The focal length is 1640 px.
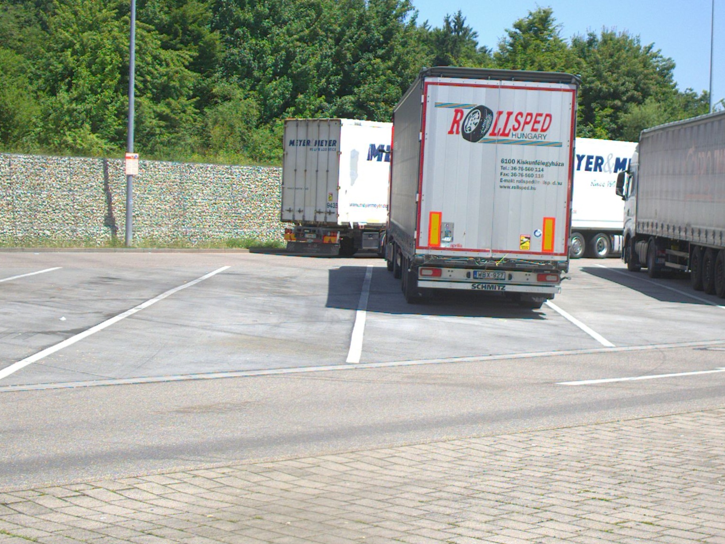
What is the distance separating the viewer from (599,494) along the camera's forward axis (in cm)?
884

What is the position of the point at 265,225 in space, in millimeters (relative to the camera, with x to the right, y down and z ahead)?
(-3091, -1475, 52322)

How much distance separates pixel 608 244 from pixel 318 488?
157 feet

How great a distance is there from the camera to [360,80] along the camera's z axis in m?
60.1

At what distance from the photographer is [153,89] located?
52.8 meters

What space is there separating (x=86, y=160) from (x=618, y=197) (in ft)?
61.2

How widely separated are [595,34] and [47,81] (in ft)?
97.5

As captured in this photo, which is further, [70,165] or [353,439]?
[70,165]

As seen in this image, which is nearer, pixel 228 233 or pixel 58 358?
pixel 58 358

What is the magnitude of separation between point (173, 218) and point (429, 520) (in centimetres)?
4231

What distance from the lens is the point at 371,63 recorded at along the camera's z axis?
6009 cm

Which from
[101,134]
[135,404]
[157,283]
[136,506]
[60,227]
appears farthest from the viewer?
[101,134]

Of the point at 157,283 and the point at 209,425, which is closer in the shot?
the point at 209,425

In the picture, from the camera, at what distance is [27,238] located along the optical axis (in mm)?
45695

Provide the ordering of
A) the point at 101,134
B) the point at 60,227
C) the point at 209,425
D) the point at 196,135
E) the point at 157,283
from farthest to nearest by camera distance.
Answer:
the point at 196,135
the point at 101,134
the point at 60,227
the point at 157,283
the point at 209,425

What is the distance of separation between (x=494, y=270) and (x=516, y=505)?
18.6 meters

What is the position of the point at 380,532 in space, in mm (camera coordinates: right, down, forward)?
(85, 1208, 7644)

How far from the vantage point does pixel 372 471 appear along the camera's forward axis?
30.6 ft

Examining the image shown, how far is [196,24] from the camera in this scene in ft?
182

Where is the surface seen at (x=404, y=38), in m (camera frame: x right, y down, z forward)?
(1.57, -8.65, 61.10)

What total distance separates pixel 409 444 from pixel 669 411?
3348 mm

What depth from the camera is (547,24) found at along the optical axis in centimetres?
6954

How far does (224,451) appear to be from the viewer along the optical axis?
10988 mm
